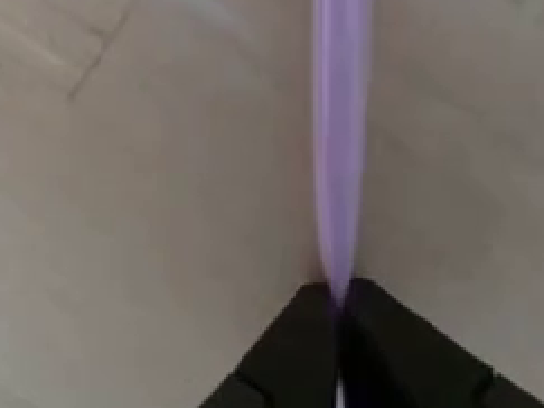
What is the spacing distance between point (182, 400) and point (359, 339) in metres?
0.036

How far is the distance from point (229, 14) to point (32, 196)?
36 millimetres

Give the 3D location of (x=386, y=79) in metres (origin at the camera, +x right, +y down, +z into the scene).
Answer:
(0.015, -0.016, 0.092)

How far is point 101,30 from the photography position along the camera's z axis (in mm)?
89

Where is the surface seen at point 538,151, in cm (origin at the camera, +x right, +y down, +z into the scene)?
(3.5, -0.7, 9.6)

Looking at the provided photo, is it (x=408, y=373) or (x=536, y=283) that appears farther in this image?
(x=536, y=283)

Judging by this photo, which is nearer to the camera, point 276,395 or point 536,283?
point 276,395

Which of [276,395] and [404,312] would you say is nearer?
[276,395]

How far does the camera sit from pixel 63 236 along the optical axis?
0.327 feet

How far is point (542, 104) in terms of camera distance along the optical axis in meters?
0.094

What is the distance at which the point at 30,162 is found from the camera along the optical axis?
0.096 m

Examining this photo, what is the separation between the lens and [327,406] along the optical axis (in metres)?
0.068

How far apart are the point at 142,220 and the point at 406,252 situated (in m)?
0.037

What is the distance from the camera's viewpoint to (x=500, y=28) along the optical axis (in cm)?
9.0

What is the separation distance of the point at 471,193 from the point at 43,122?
0.058m

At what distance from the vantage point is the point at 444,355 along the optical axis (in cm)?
7.8

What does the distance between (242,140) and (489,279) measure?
1.58 inches

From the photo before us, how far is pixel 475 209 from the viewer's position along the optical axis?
99mm

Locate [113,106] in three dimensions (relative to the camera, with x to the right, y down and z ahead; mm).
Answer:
(-21, -13, 93)

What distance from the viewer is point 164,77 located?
0.092 m
